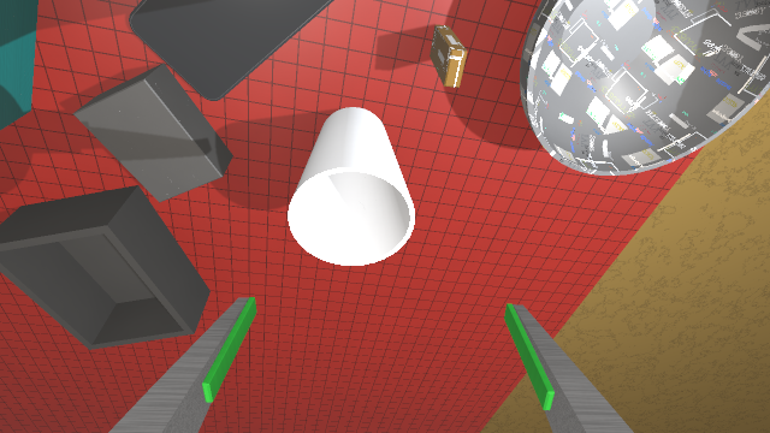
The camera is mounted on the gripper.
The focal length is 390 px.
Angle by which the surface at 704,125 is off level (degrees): 84 degrees
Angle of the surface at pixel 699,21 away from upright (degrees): 50 degrees
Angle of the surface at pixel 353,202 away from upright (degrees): 6 degrees
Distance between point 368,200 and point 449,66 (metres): 0.11 m
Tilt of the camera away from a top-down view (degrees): 39 degrees
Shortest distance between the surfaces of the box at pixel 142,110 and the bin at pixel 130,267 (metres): 0.03 m
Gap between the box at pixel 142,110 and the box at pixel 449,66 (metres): 0.17 m
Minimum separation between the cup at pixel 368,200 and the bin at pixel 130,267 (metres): 0.15 m
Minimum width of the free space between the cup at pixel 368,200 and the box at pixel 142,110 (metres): 0.07 m
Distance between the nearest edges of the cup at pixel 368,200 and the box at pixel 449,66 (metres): 0.05 m
